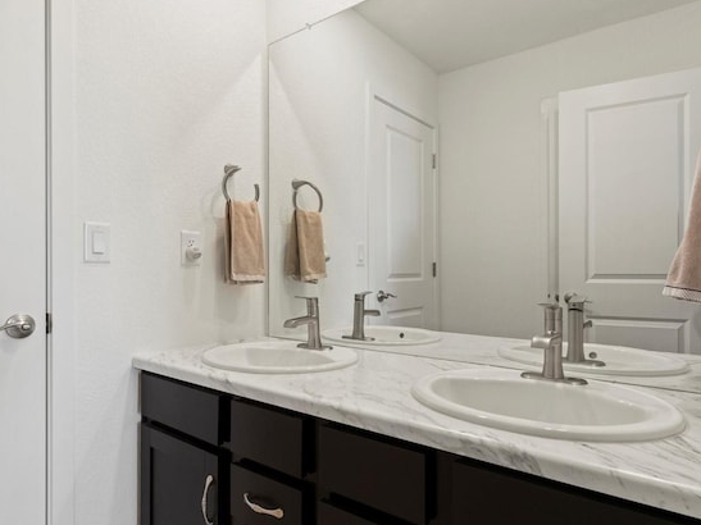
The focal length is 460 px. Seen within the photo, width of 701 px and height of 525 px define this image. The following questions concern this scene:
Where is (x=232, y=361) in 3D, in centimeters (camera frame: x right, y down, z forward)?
(-38, 32, 148)

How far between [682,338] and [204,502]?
1.26 metres

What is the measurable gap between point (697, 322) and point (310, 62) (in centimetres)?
155

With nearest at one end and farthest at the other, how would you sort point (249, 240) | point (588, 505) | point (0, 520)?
point (588, 505)
point (0, 520)
point (249, 240)

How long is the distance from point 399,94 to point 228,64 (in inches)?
27.7

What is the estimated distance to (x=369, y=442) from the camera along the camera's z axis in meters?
0.86

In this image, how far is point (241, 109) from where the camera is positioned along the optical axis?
182 cm

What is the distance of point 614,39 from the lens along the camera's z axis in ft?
3.73

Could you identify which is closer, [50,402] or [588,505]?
[588,505]

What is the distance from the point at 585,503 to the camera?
0.62m

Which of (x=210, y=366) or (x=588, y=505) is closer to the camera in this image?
(x=588, y=505)

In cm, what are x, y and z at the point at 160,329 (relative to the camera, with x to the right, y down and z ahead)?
(-63, 23, 154)

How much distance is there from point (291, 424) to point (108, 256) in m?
0.82

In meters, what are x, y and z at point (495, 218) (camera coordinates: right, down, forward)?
(0.41, -0.13, 1.31)

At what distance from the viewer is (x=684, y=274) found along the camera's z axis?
839mm

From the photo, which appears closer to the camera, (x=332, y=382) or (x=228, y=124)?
(x=332, y=382)

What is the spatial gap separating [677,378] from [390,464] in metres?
0.72

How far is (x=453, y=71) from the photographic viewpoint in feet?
4.60

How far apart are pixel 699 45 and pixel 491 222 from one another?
1.97 ft

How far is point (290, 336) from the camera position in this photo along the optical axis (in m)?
1.84

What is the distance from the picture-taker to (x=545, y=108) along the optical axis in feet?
4.07

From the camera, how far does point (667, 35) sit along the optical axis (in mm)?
1070

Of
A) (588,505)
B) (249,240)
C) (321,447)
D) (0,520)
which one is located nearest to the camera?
(588,505)
